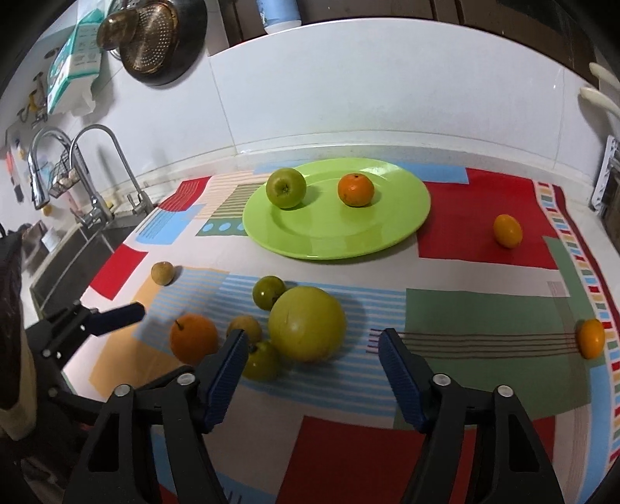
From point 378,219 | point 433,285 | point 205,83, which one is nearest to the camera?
point 433,285

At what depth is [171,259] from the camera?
0.271 meters

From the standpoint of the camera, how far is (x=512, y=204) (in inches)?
9.00

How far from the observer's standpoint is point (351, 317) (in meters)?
0.175

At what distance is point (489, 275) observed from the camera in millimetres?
174

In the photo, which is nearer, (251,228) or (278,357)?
(278,357)

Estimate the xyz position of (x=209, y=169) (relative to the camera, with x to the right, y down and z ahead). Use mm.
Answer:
(-208, -193, 415)

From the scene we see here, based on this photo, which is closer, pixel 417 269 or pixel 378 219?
pixel 417 269

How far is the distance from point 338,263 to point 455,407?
16.8cm

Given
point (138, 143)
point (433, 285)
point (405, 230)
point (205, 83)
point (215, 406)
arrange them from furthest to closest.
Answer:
point (138, 143), point (205, 83), point (405, 230), point (433, 285), point (215, 406)

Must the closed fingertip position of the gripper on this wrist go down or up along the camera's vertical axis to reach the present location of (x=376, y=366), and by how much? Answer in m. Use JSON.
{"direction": "down", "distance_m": 0.030}

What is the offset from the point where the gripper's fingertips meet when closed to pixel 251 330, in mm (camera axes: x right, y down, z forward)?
(-44, 7, 29)

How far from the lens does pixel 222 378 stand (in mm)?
78

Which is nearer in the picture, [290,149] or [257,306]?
[257,306]

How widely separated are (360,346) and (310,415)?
0.059 meters

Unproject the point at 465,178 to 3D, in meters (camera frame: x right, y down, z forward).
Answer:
(0.217, -0.126, 0.273)

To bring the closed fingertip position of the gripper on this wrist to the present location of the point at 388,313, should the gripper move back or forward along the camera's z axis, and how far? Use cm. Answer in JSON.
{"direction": "forward", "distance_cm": 4.3}

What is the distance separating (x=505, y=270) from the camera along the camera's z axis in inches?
6.78

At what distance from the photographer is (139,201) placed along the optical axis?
0.406 metres

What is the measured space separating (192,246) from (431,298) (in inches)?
10.91

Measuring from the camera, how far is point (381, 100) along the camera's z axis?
27.2cm

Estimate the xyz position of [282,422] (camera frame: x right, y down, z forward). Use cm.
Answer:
(-1.9, 9.9, 12.7)

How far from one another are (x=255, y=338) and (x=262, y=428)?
6.3cm

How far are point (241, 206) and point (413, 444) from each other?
0.336 meters

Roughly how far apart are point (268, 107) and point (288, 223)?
8.66 inches

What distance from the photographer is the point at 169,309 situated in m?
0.210

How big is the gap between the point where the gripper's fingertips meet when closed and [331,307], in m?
0.018
